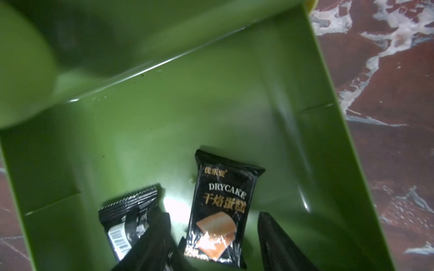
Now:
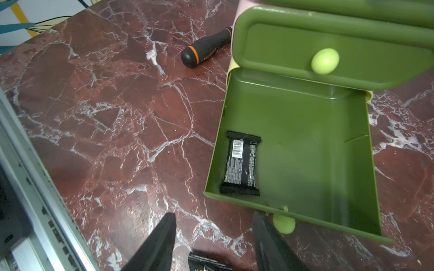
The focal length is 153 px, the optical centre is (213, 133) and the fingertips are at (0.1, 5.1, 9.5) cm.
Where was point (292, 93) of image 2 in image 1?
[176, 62]
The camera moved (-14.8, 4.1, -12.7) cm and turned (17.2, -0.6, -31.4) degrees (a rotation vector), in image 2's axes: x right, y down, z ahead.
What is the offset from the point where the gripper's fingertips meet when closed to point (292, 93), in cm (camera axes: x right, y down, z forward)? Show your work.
Match in image 1: (176, 62)
Lens distortion: small
Without the rotation = (176, 62) rotated by (-17.2, 0.6, 31.4) degrees = (208, 103)
Parallax in x = 208 - 292 = -84 px
Pixels from centre = 208 - 213 = -5 px
Depth = (focal length * move right - pixels from centre * move ahead) / parallax = (153 * (-14.8) - (-5) * (-12.7)) / (-84) = (-2264.4 - 63.5) / (-84) = -2327.9 / (-84) = 27.7 cm
Right of the camera ~ 14.4 cm
Down from the camera ~ -6.7 cm
Offset = (right, down, depth) - fingertips = (14.4, -6.7, 27.7) - (0.1, 5.1, 9.5) = (14.3, -11.8, 18.2) cm
If I closed now, would that point be between the fingertips? no
